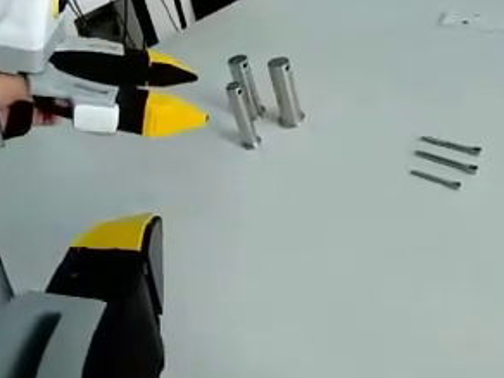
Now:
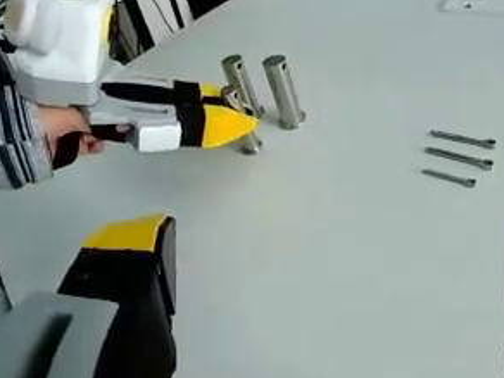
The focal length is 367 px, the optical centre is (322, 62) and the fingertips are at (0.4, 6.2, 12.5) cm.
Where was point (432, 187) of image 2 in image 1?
[420, 189]
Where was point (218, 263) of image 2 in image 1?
[211, 251]
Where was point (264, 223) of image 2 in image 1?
[259, 214]
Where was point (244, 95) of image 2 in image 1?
[247, 93]
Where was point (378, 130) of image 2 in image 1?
[373, 133]
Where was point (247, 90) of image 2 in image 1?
[251, 88]
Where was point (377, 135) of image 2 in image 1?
[371, 138]
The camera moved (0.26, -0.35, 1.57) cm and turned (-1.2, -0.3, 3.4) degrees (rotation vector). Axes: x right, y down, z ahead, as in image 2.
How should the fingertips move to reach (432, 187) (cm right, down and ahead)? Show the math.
Match in image 1: (420, 189)
Lens distortion: too large to triangulate
Depth ≈ 22.9 cm
Right of the camera ≈ 7.4 cm
Down from the camera ≈ 8.4 cm
Offset = (right, down, depth) - fingertips = (7.4, 8.4, 22.9) - (0.4, 6.2, 12.5) = (7.0, 2.2, 10.4) cm
If I closed now, would that point be between the fingertips? no
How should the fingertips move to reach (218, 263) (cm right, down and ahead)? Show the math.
Match in image 1: (211, 251)
Lens distortion: too large to triangulate
Depth ≈ 20.5 cm
Right of the camera ≈ -6.7 cm
Down from the camera ≈ 13.1 cm
Offset = (right, down, depth) - fingertips = (-6.7, 13.1, 20.5) - (0.4, 6.2, 12.5) = (-7.1, 6.9, 8.0) cm
If I closed now, would that point be between the fingertips? no
